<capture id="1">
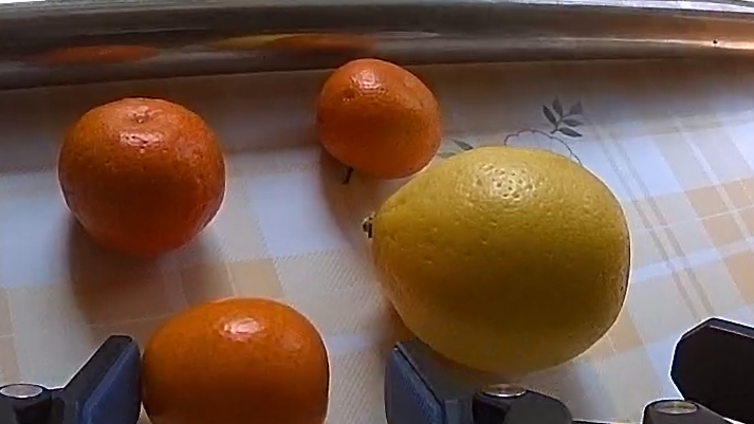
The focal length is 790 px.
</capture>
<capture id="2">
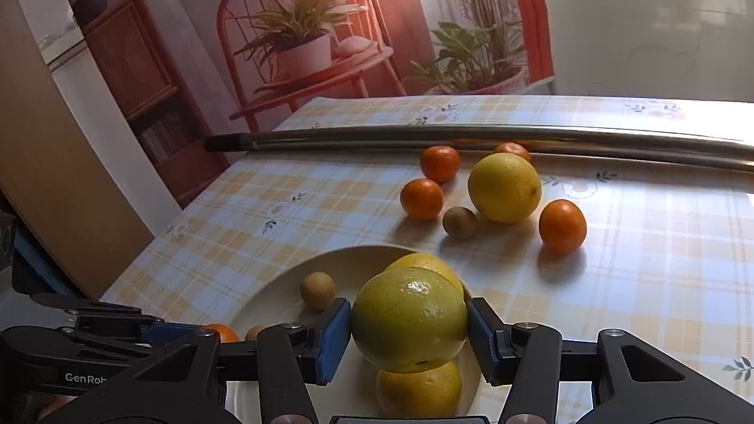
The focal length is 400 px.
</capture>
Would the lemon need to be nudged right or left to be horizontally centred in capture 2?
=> Left
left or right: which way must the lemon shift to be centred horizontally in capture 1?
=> Left
